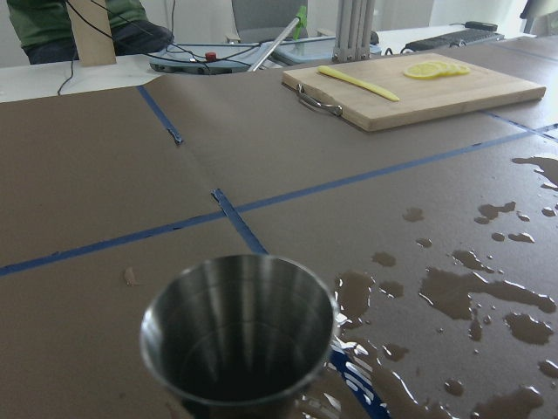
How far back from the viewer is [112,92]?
1.757 feet

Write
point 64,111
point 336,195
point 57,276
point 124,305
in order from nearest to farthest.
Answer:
point 124,305 < point 57,276 < point 336,195 < point 64,111

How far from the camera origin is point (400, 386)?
21.1cm

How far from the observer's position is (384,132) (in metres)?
0.449

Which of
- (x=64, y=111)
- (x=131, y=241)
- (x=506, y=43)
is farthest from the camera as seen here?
(x=506, y=43)

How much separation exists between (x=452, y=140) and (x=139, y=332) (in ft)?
1.181

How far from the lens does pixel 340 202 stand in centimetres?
34.1

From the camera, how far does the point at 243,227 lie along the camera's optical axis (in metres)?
0.315

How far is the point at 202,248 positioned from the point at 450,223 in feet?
0.631

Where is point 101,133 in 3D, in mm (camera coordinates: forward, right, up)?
(444, -195, 86)

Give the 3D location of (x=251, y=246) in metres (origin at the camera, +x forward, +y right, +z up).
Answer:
(0.297, -0.020, -0.025)

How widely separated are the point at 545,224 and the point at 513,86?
298mm

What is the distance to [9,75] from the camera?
0.906 meters

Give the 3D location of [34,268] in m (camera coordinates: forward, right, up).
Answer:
(0.280, -0.170, -0.039)

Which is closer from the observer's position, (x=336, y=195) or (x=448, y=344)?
(x=448, y=344)

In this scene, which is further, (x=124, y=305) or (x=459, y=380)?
(x=124, y=305)

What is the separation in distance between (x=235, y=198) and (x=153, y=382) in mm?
170

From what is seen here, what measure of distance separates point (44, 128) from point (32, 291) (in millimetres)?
259

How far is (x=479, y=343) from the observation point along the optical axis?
0.232 m

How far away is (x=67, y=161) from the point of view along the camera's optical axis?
1.299 ft

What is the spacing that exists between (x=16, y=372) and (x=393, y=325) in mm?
212

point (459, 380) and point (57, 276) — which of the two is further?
point (57, 276)

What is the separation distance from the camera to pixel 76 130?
1.473ft
